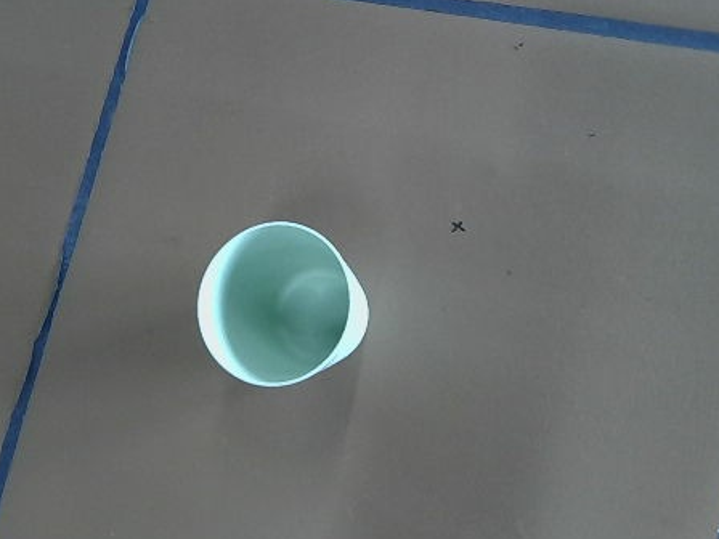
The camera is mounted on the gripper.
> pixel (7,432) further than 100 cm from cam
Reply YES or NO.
NO.
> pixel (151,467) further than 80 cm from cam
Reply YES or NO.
NO.
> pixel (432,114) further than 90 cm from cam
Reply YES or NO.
NO.
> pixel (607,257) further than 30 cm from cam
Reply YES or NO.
YES.
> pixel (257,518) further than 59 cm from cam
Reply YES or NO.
NO.
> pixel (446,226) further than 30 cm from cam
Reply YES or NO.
YES.
